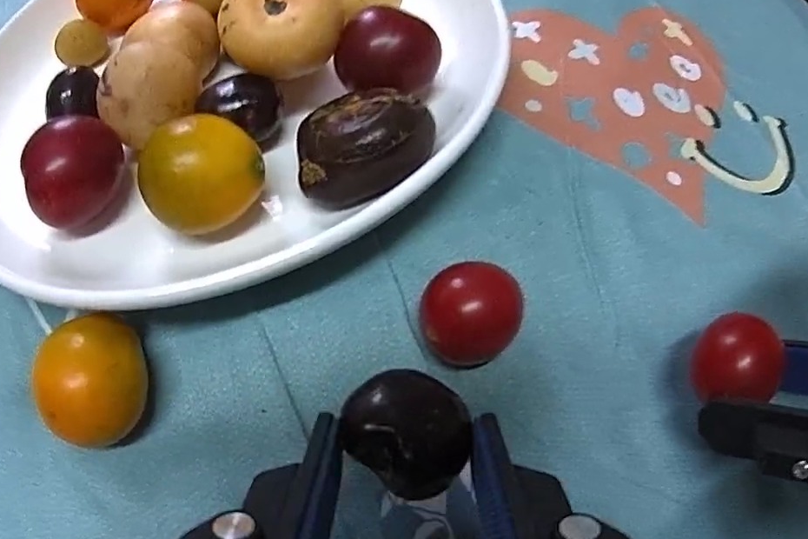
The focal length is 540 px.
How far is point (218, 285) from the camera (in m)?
0.136
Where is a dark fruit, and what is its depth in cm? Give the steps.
Position in the image: (406, 428)
Opposite edges: (360, 386), (457, 473)
Size in the image = sqrt((457 - 360)**2 + (473 - 386)**2) = 130 px
Real size ~ 3.0 cm
Distance from the camera = focal length * real size / size in the image = 540 * 3.0 / 130 = 12.5 cm
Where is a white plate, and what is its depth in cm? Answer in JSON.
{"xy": [131, 262], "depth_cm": 16.6}
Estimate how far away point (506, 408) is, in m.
0.161
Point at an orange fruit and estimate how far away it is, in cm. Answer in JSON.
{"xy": [88, 369], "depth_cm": 12.9}
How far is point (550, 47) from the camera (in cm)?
23.3
